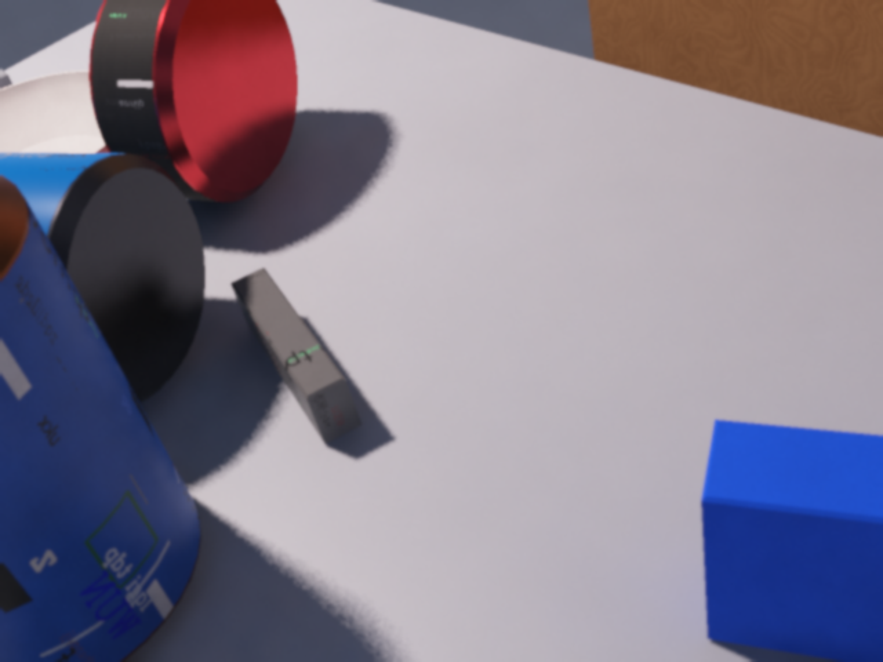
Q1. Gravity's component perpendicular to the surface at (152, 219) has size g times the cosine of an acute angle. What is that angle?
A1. 90°

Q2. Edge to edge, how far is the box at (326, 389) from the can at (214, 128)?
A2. 5.2 cm

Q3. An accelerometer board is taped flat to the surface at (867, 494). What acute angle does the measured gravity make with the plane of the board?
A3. 90°

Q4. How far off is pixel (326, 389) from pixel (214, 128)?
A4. 12.6 cm

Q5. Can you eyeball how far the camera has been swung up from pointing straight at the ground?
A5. 49°

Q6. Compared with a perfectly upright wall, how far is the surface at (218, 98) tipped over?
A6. 0°

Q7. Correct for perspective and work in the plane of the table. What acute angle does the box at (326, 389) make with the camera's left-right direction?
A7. 62°

